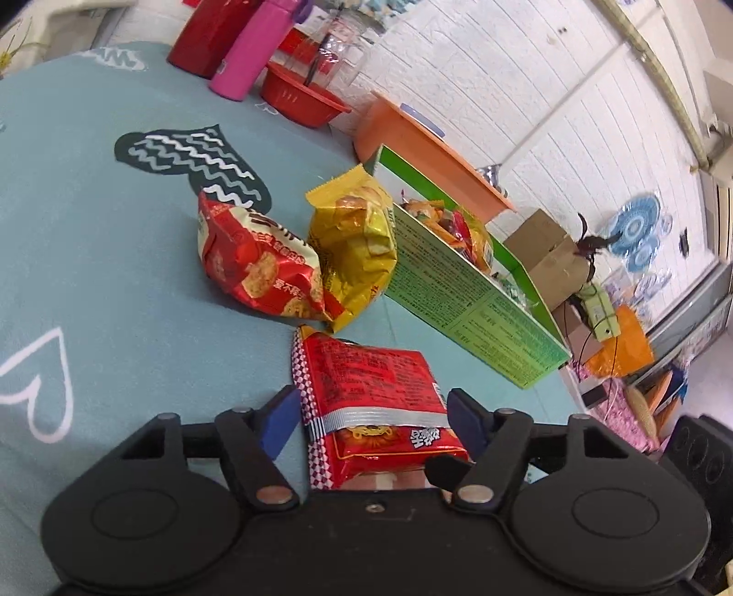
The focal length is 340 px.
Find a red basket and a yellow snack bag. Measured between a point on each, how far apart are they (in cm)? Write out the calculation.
Red basket: at (311, 106), depth ≈ 46.2 cm
Yellow snack bag: at (352, 224), depth ≈ 18.4 cm
Difference across the image ≈ 29.3 cm
Depth difference = 46.2 - 18.4 = 27.8 cm
Total distance = √(difference across the image² + depth difference²) = √(29.3² + 27.8²) = 40.4 cm
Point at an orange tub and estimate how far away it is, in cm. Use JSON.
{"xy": [385, 125], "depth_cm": 47.2}
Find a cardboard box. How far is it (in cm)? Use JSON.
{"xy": [545, 249], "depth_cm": 83.5}
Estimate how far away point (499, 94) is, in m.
0.628
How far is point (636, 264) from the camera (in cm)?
116.4
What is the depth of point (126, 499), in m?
0.048
